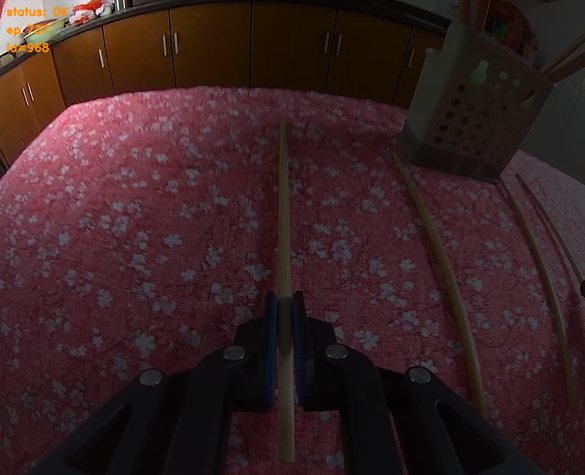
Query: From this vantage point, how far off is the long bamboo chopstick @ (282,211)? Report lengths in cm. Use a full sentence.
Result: The range from the camera to the long bamboo chopstick @ (282,211) is 16.1 cm.
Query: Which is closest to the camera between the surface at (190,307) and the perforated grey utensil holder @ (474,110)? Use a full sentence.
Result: Of the surface at (190,307) and the perforated grey utensil holder @ (474,110), the shallower in depth is the surface at (190,307).
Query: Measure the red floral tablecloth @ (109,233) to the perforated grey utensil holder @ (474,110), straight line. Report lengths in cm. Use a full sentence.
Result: A string stretched from the red floral tablecloth @ (109,233) to the perforated grey utensil holder @ (474,110) would measure 30.0 cm.
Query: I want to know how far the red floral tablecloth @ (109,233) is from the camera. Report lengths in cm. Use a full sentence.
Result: Measured from the camera, the red floral tablecloth @ (109,233) is 14.8 cm away.
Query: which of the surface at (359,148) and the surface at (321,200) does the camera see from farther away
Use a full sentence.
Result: Out of the surface at (359,148) and the surface at (321,200), the one further from the camera is the surface at (359,148).
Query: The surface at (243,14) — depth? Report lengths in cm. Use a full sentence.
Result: Measured from the camera, the surface at (243,14) is 85.6 cm away.
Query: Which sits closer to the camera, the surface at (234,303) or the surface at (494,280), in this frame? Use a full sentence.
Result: Comparing the surface at (234,303) and the surface at (494,280), the smaller distance from the camera belongs to the surface at (234,303).
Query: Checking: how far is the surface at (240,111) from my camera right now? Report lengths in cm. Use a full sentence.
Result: Looking through the camera, the surface at (240,111) is about 25.7 cm away.
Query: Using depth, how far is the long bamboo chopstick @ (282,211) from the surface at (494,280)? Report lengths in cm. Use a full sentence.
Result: The estimated distance from the surface at (494,280) to the long bamboo chopstick @ (282,211) is 16.1 cm.
